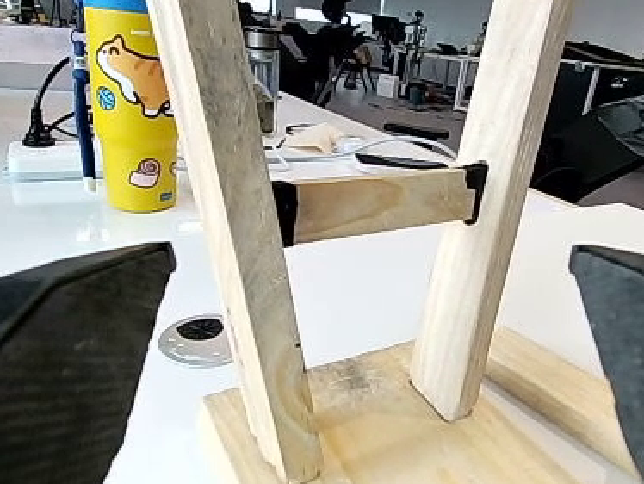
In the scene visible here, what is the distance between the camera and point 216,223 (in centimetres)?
18.2

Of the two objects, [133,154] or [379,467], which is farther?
[133,154]

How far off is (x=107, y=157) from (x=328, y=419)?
1.319ft

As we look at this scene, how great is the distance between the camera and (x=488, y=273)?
24.3cm

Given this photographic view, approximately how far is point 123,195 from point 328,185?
1.333ft

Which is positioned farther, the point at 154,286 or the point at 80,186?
the point at 80,186

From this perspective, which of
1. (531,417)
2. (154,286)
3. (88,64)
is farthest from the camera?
(88,64)

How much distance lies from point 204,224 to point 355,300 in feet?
0.77

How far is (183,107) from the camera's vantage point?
0.17 m

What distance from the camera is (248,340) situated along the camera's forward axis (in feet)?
0.64

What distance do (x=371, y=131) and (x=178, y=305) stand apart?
759 mm

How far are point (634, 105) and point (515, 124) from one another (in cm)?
7.1

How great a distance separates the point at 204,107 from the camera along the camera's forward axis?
0.530ft

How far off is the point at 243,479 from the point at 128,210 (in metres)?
0.40

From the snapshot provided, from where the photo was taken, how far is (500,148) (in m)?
0.24

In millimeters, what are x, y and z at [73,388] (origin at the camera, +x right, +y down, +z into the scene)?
(-32, 19, 71)

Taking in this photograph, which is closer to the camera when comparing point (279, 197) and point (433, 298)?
point (279, 197)

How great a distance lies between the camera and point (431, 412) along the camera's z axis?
0.856ft

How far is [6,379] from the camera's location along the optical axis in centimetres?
6.0

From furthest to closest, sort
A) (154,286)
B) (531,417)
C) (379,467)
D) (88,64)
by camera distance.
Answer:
(88,64) > (531,417) > (379,467) > (154,286)

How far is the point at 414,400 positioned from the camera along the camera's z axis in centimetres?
26.8

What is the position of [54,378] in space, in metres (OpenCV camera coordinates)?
(-0.032, 0.016, 0.067)

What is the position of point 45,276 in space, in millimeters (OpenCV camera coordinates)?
(-35, 4, 71)
